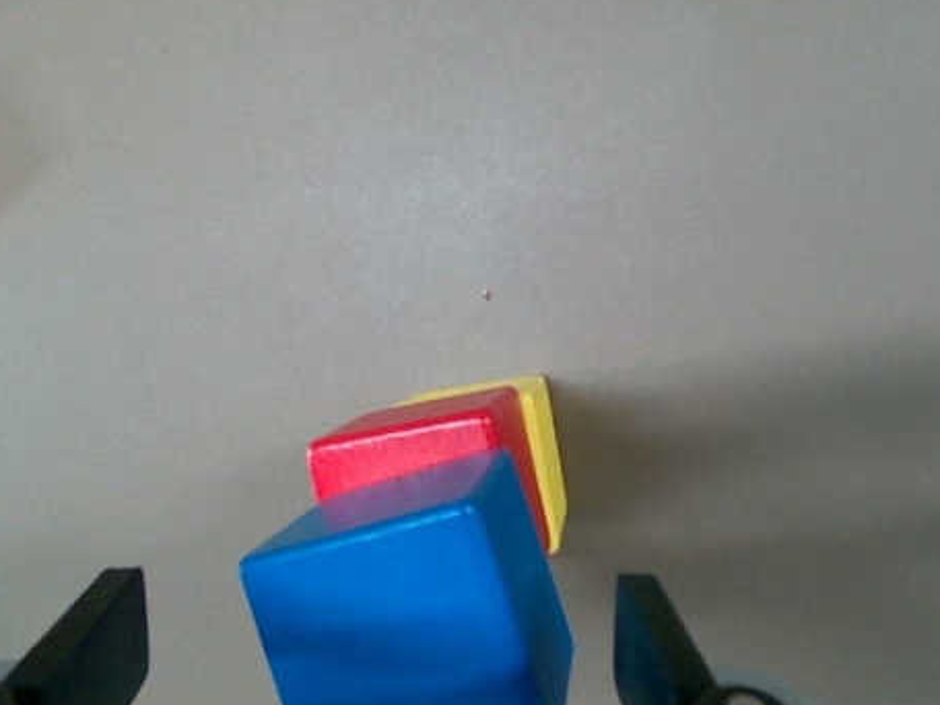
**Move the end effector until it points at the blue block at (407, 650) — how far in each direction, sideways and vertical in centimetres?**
right by 0.4 / down by 0.1

